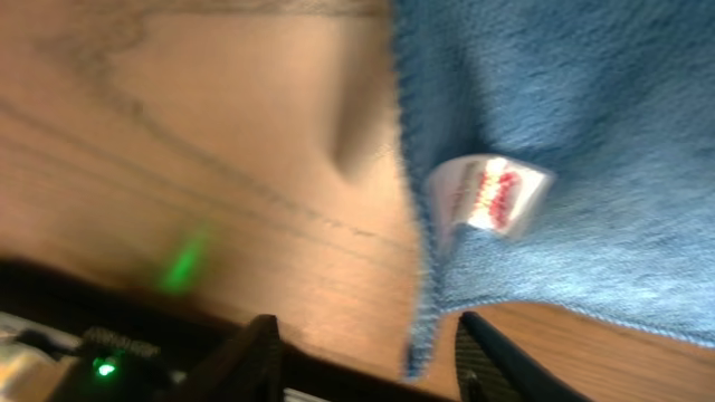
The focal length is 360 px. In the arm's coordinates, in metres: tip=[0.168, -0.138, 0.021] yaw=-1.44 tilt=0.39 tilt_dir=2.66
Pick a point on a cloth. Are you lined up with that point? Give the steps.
Cloth: pixel (564, 85)
Where the gripper would land: (382, 230)
Offset right in the image ≈ 0.034 m
Offset up in the image ≈ 0.058 m
Image right, in the arm's axes = (cos(yaw), sin(yaw)) = (cos(-1.44), sin(-1.44)) = (0.130, -0.991)
Image up, in the arm's axes = (-sin(yaw), cos(yaw)) = (0.991, 0.130)
Move = offset right × image right + offset up × image up = 0.034 × (0.130, -0.991) + 0.058 × (0.991, 0.130) = (0.062, -0.026) m
New position = tip + move = (0.168, -0.138) + (0.062, -0.026) = (0.230, -0.164) m
Distance to move = √(0.062² + (-0.026)²) = 0.067 m
Lined up (within 0.02 m)? 0.067 ≥ 0.02, so no
